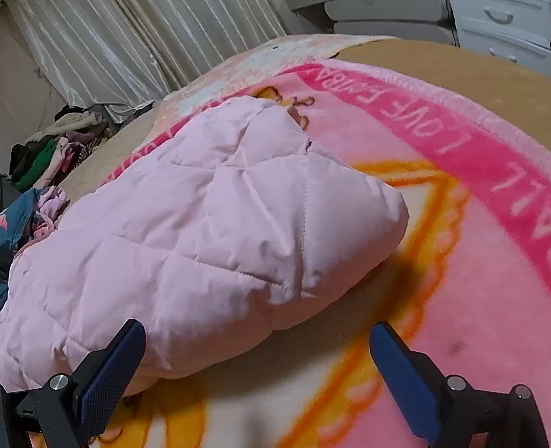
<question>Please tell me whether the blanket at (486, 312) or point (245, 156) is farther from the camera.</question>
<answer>point (245, 156)</answer>
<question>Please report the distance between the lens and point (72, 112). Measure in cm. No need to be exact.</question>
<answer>186 centimetres</answer>
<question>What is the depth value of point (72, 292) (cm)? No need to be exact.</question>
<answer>15 centimetres</answer>
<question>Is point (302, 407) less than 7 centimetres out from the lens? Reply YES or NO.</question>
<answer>NO</answer>
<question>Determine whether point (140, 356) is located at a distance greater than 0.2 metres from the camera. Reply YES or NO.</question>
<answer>NO</answer>
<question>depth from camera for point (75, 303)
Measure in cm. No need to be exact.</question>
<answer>14 centimetres</answer>
